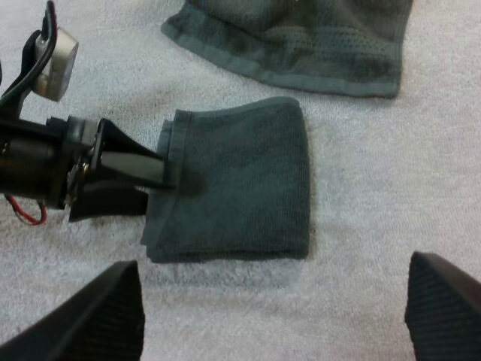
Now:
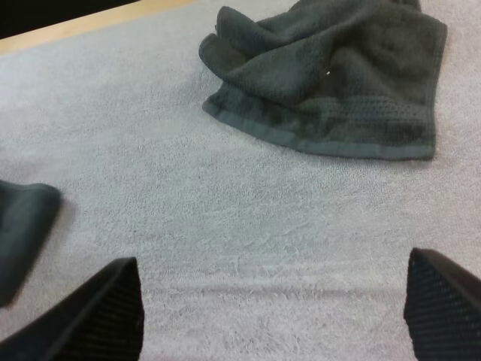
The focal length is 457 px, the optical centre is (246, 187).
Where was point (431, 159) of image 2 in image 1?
[395, 97]
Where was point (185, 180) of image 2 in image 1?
[139, 106]
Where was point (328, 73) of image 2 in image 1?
[297, 0]
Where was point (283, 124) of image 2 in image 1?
[247, 52]
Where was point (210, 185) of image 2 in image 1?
[167, 113]
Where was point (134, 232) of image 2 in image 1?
hidden
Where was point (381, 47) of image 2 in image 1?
out of view
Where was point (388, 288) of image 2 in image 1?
[341, 224]
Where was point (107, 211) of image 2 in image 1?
hidden
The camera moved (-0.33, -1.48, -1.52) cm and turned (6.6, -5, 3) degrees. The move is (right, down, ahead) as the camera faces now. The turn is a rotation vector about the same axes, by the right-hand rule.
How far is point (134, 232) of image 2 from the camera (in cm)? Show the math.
In image 1: hidden, so can't triangulate
Estimated depth ≈ 50.4 cm
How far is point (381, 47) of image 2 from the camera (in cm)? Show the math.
In image 1: out of view, so can't triangulate
Estimated depth ≈ 46.3 cm
